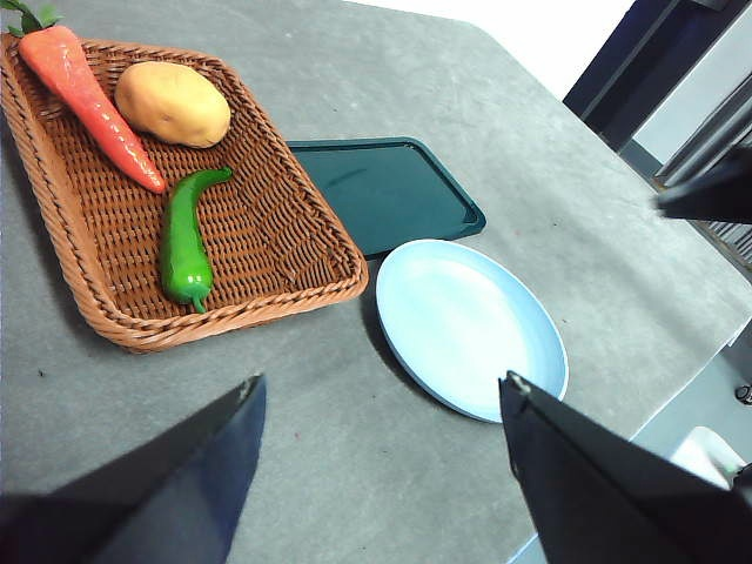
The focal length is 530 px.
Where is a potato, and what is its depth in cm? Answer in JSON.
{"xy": [173, 103], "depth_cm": 43.1}
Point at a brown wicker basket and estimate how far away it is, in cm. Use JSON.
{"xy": [71, 253], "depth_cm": 30.1}
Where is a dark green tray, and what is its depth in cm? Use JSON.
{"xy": [382, 188], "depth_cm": 59.4}
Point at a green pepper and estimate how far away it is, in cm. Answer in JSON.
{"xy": [185, 241], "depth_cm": 37.1}
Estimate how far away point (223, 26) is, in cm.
66.9
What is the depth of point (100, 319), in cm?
28.5
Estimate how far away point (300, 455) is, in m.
0.355
